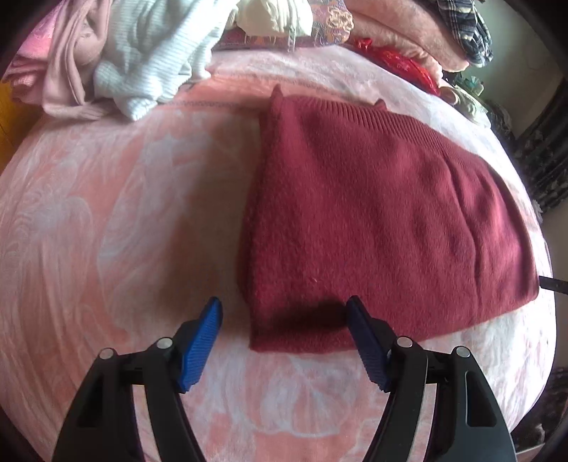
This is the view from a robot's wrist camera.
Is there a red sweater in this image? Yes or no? yes
